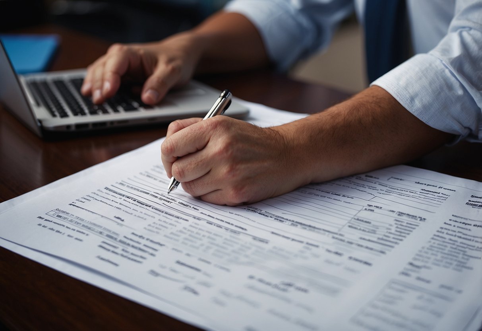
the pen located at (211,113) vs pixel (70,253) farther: pen located at (211,113)
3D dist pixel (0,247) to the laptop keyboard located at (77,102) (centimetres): 32.5
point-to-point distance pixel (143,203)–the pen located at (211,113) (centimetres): 13.2
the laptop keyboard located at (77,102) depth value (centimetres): 96.7
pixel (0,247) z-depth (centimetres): 69.3
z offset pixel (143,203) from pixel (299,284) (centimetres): 11.6
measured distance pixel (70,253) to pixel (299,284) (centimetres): 23.1
